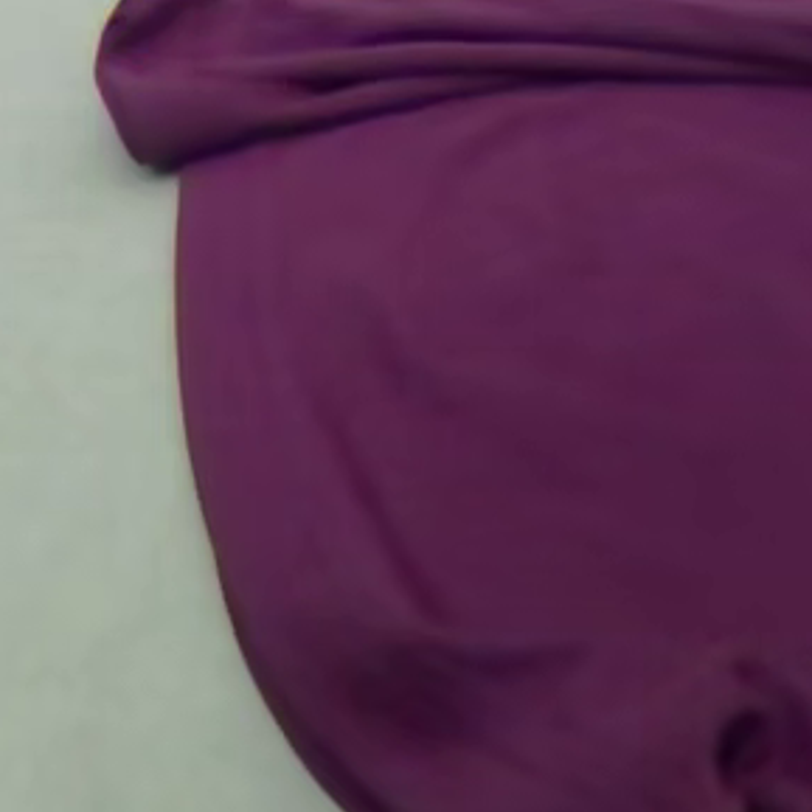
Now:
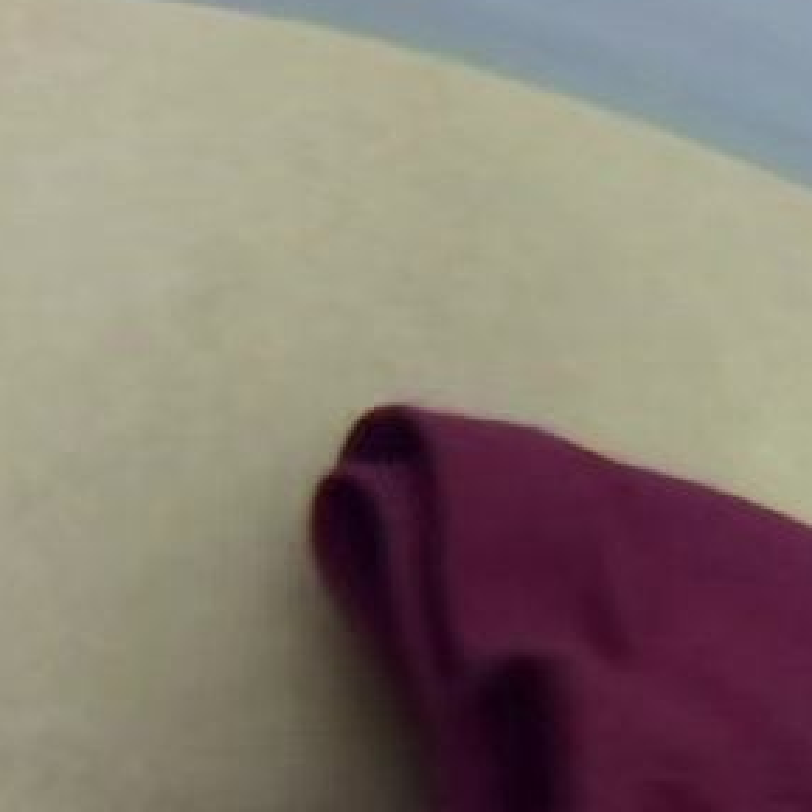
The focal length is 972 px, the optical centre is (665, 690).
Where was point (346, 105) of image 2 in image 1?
out of view
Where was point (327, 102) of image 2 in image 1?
out of view
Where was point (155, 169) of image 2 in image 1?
out of view
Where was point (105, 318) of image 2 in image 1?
out of view
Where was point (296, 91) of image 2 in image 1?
out of view
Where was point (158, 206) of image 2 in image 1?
out of view
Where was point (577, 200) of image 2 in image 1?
out of view
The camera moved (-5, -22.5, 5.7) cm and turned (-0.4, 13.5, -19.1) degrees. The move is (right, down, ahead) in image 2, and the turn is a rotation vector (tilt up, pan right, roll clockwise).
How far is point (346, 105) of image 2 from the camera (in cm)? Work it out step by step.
Match in image 1: out of view, so can't triangulate
Depth ≈ 14.4 cm
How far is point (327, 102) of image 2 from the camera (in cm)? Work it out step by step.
Match in image 1: out of view, so can't triangulate
Depth ≈ 14.2 cm
